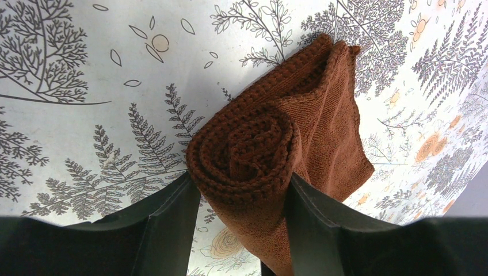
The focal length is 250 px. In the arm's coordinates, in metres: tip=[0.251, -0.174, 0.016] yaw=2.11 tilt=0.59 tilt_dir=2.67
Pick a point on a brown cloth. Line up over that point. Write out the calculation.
Brown cloth: pixel (283, 131)
Going straight down, the gripper lands at: (240, 172)
Gap right in the picture ~ 0.019 m
Gap up in the picture ~ 0.030 m
Picture right, in the arm's axes = (cos(yaw), sin(yaw)) = (cos(2.11), sin(2.11)) = (-0.513, 0.858)
Picture up, in the arm's axes = (-sin(yaw), cos(yaw)) = (-0.858, -0.513)
Move = gap right * picture right + gap up * picture up = 0.019 * (-0.513, 0.858) + 0.030 * (-0.858, -0.513) = (-0.035, 0.001) m
New position = tip + move = (0.251, -0.174) + (-0.035, 0.001) = (0.216, -0.173) m
Length of the move = sqrt((-0.035)**2 + 0.001**2) = 0.035 m
Lined up before moving (within 0.02 m)? 0.035 >= 0.02, so no
